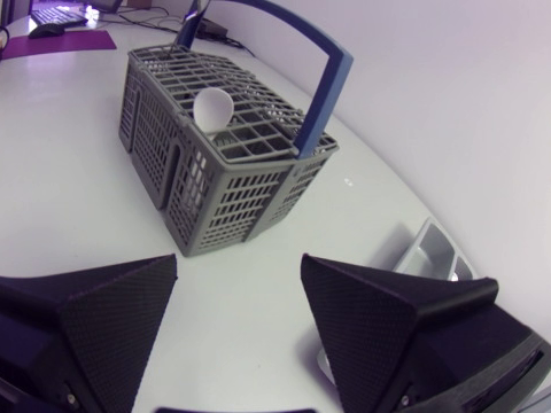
what depth is the spoon at pixel (212,109) at
162 millimeters

What's the camera depth reading for the drawer organizer at pixel (426,246)?
428 millimeters

What's the distance to the surface at (262,166) from the camera position?
174 millimeters

Which has the lower depth value, the surface at (372,322) or the surface at (284,106)?
the surface at (372,322)

Out of the surface at (261,53) and the surface at (288,169), which is closer in?
the surface at (288,169)

how far away is the surface at (198,170) from the camera in this shot
172 millimeters

